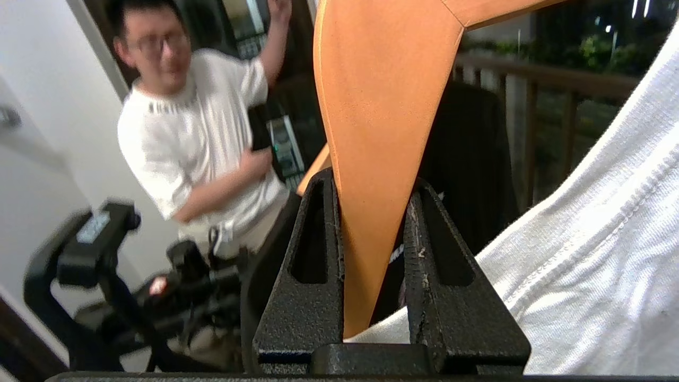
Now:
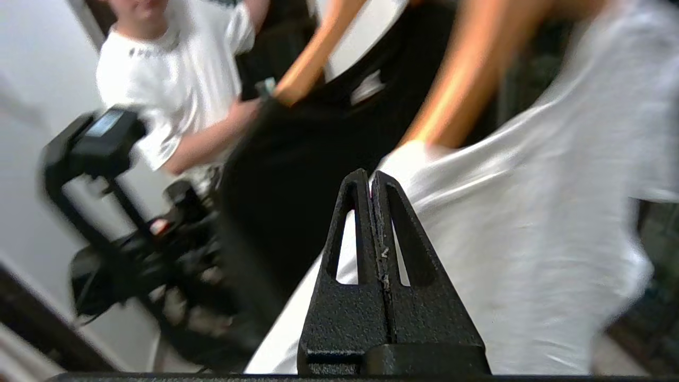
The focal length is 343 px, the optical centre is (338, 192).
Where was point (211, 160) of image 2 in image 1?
[219, 208]
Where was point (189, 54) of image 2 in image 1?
[205, 109]
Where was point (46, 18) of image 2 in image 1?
[80, 74]
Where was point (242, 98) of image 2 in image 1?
[253, 148]
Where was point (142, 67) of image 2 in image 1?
[159, 121]
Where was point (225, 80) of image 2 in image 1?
[238, 133]
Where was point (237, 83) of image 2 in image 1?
[250, 134]
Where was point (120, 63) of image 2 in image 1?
[140, 119]
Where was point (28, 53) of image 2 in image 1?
[61, 105]
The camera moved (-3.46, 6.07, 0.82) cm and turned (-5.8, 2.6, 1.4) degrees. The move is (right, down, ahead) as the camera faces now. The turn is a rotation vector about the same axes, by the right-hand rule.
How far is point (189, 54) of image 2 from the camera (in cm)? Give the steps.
In image 1: (205, 109)
Lens distortion: small
With the camera's turn undone = (205, 109) rotated by (5.8, -2.6, -1.4) degrees = (180, 73)
Parallax in y = 73 - 54 = 19 px
Pixels from centre = 73 - 192 = -119 px
Depth = (focal length * move down - pixels from centre * move ahead) / parallax = (343 * 6.07 - (-119) * 0.82) / 19 = (2082.01 - (-97.58)) / 19 = 2179.59 / 19 = 114.7 cm
